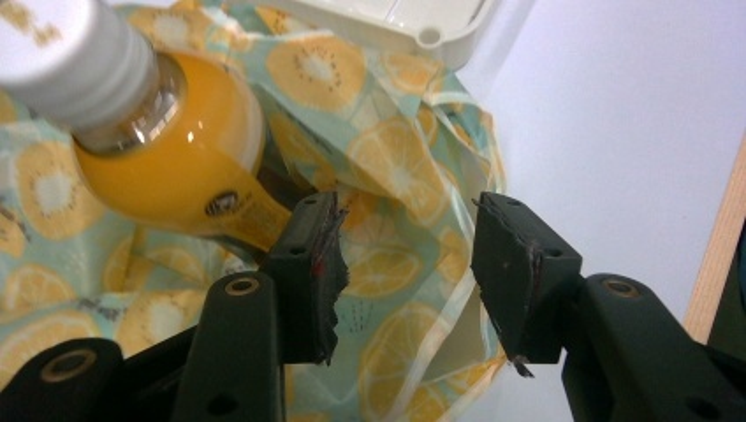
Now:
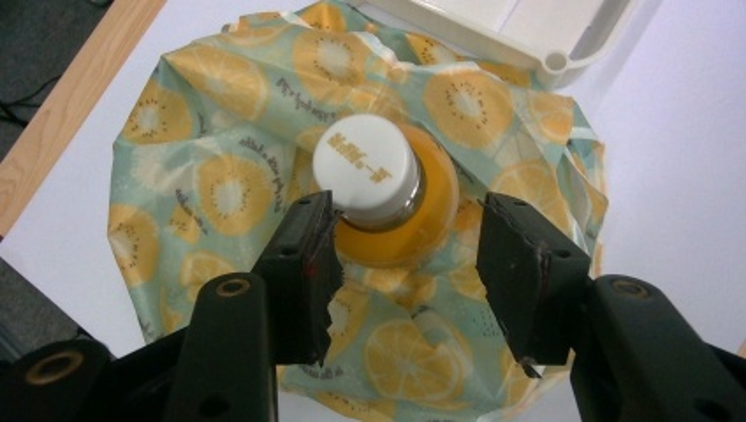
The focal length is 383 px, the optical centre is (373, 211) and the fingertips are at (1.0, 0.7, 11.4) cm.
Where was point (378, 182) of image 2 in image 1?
[43, 47]
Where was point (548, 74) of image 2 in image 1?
[423, 50]
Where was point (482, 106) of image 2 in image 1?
[335, 68]
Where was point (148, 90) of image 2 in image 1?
out of view
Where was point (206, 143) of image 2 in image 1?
[22, 128]
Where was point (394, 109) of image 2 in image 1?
[235, 75]
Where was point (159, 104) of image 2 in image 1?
out of view
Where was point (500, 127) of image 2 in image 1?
[355, 87]
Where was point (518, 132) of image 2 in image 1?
[373, 90]
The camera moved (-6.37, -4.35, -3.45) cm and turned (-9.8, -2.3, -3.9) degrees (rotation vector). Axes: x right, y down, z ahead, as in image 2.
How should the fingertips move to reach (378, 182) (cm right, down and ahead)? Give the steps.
In image 1: (43, 47)
Lens distortion: small
Without the rotation = (43, 47) rotated by (9.8, 2.3, 3.9) degrees = (53, -54)
Disparity in x = 53 − 378 = -325 px
Pixels from centre = 53 − 373 = -320 px
Depth = (focal length × move right − pixels from centre × move ahead) ÷ disparity = (383 × (-6.37) − (-320) × (-3.45)) ÷ (-325) = (-2439.71 − 1104) ÷ (-325) = -3543.71 ÷ (-325) = 10.9 cm
Right of the camera = (x − centre x) × depth ÷ focal length = (378 − 373) × 10.9 ÷ 383 = 0.1 cm
Down from the camera = (y − centre y) × depth ÷ focal length = (182 − 211) × 10.9 ÷ 383 = -0.8 cm
From the fingertips = (right, down, depth) − fingertips = (0.1, -0.8, 10.9) − (1.0, 0.7, 11.4) = (-0.9, -1.5, -0.5) cm
Would the fingertips close on that exact spot? maybe
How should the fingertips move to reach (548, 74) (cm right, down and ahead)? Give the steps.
In image 1: (423, 50)
Lens distortion: small
Without the rotation = (423, 50) rotated by (9.8, 2.3, 3.9) degrees = (459, -31)
Disparity in y = -31 − 74 = -105 px
Pixels from centre = -31 − 211 = -242 px
Depth = (focal length × move down − pixels from centre × move ahead) ÷ disparity = (383 × (-4.35) − (-242) × (-3.45)) ÷ (-105) = (-1666.05 − 834.9) ÷ (-105) = -2500.95 ÷ (-105) = 23.8 cm
Right of the camera ≈ 11.0 cm
Down from the camera ≈ -8.6 cm
From the fingertips = (right, down, depth) − fingertips = (11.0, -8.6, 23.8) − (1.0, 0.7, 11.4) = (10.0, -9.3, 12.4) cm
Would the fingertips close on that exact spot? no
